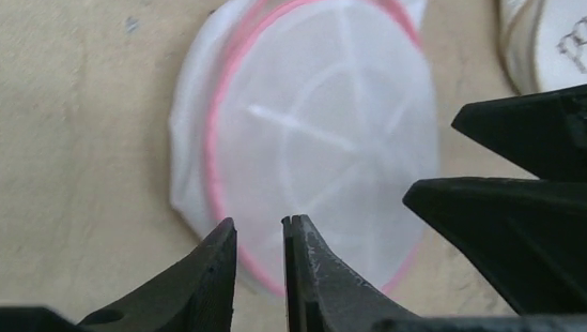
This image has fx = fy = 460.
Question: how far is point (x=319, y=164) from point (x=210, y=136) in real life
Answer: 5.1 cm.

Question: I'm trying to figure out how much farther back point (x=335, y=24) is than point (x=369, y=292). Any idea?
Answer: 12.5 cm.

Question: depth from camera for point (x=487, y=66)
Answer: 38.7 cm.

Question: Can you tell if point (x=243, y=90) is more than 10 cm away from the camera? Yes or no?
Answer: Yes.

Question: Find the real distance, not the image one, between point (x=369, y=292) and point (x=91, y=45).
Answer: 17.0 cm.

